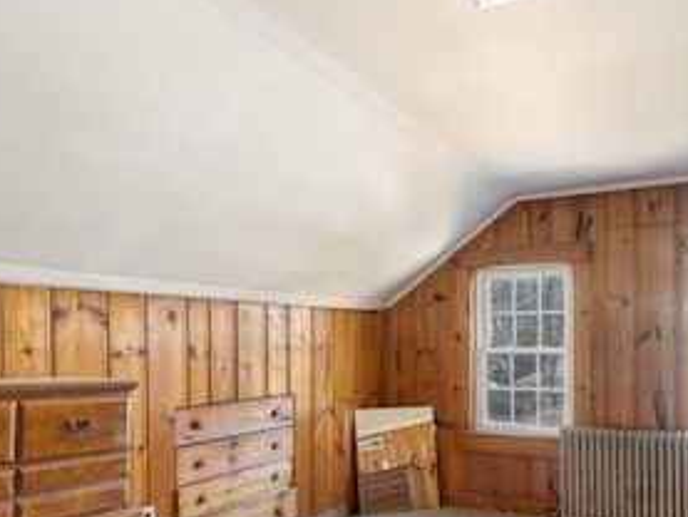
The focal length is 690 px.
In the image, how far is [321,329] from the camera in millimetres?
4572

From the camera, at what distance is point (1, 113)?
2203 mm

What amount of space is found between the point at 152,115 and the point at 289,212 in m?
1.06

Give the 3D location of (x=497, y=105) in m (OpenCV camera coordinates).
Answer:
(0.68, -0.65, 3.02)

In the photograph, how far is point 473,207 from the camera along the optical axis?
4.49 m

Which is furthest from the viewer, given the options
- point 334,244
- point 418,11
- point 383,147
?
point 334,244

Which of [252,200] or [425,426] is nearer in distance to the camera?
[252,200]

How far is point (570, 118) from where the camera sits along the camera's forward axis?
3123mm

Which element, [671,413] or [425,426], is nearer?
[671,413]

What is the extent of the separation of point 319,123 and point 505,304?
2401 mm

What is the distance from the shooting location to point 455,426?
15.7 ft

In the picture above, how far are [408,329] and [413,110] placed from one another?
2283 millimetres

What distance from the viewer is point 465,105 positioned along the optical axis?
3040 mm

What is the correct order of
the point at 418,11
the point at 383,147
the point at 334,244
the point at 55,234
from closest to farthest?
the point at 418,11 → the point at 55,234 → the point at 383,147 → the point at 334,244

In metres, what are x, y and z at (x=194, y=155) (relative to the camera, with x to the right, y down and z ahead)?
(-0.52, -0.36, 2.72)

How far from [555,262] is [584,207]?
0.40 metres

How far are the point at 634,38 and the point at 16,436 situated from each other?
2.34 metres

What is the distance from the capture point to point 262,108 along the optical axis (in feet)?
8.72

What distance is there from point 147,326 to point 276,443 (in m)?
1.15

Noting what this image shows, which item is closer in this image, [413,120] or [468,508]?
[413,120]

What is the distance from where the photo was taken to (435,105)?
9.99ft

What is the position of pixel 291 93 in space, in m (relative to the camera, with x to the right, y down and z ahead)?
(-0.17, -0.58, 2.67)

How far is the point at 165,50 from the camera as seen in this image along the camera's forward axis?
2.23 meters
